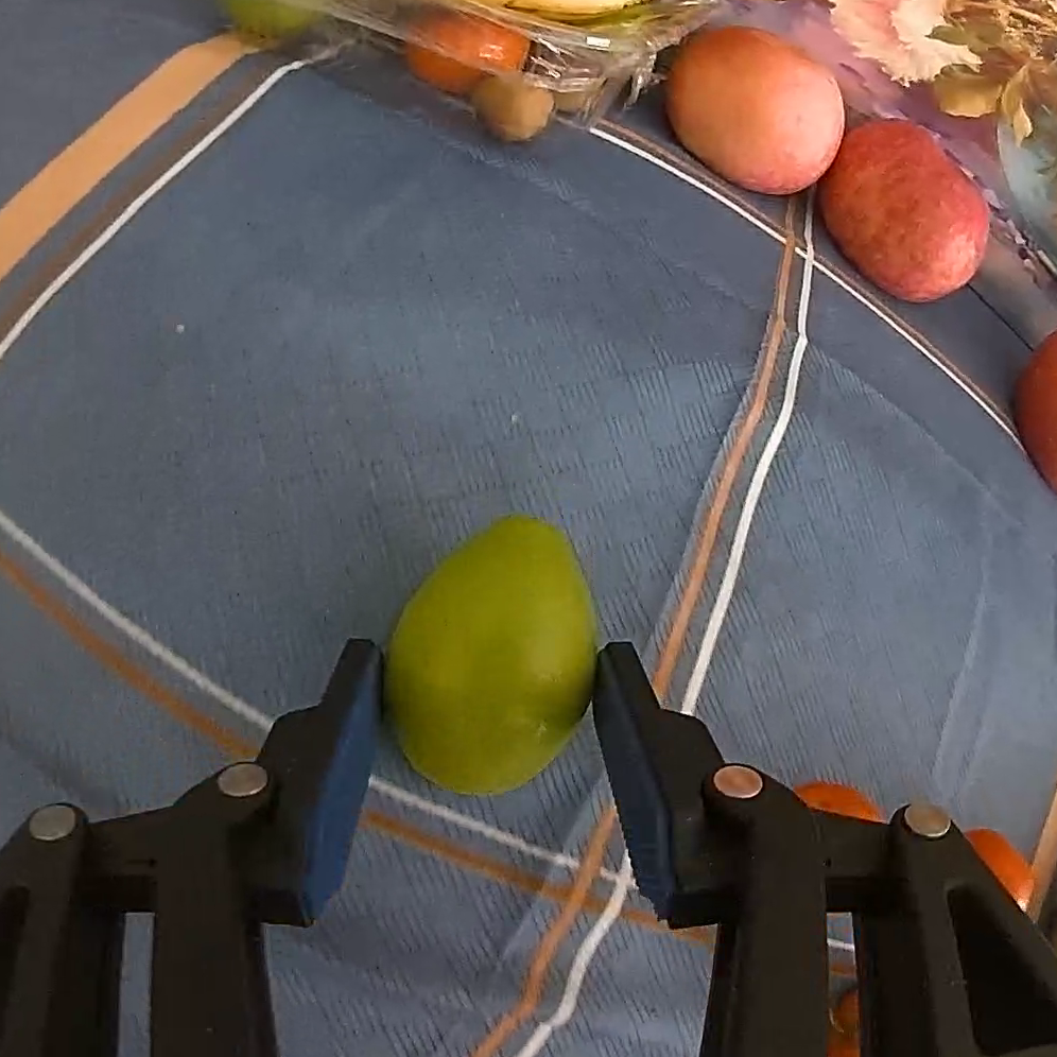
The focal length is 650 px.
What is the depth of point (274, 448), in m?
0.147
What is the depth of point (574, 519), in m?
0.159
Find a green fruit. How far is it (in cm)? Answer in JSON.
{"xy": [490, 650], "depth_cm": 10.3}
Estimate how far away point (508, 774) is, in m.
0.109
